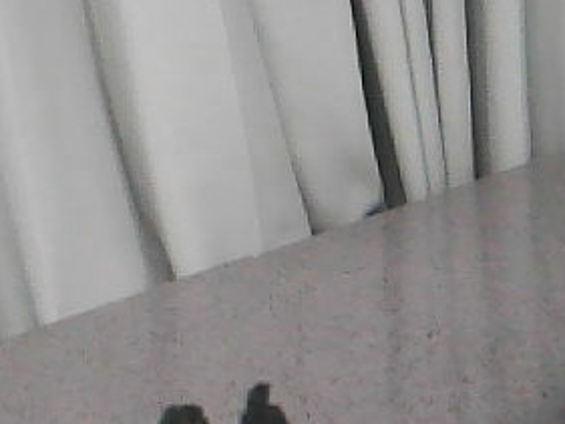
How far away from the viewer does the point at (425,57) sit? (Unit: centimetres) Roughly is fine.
Roughly 86 cm
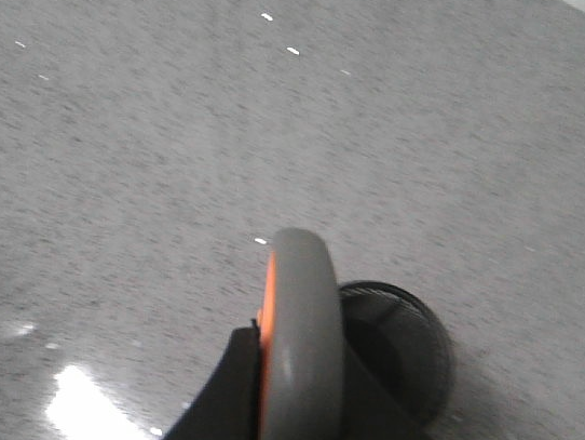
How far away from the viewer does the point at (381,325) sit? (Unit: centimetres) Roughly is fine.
Roughly 32 cm
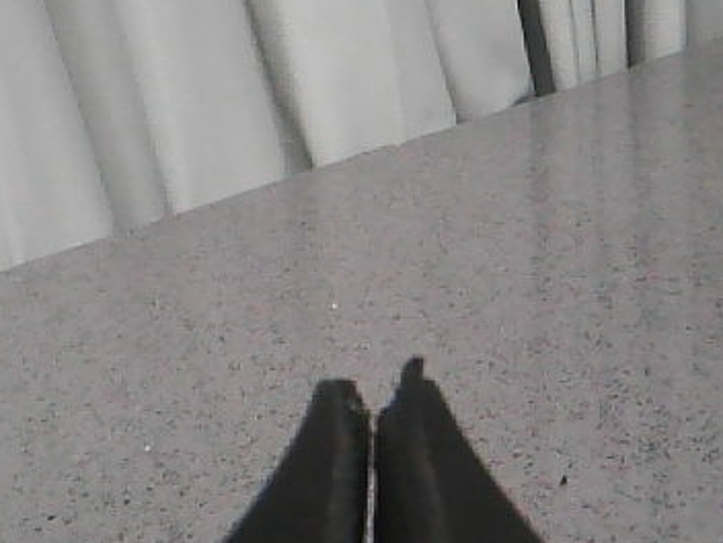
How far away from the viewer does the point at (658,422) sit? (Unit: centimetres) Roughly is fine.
Roughly 44 cm
